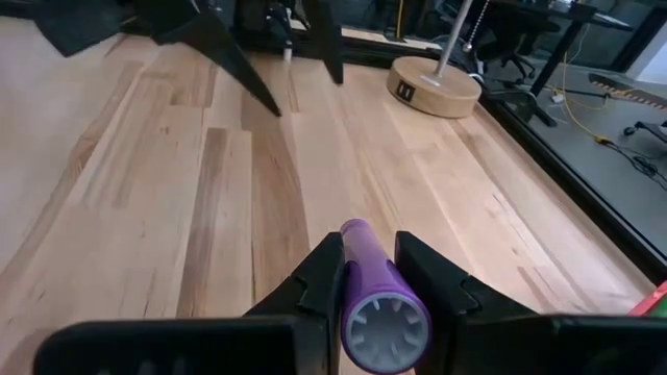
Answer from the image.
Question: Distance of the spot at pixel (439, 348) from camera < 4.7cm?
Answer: No

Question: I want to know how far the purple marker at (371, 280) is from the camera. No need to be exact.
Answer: About 8cm

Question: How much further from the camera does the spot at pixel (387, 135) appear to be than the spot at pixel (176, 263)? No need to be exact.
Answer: About 18cm

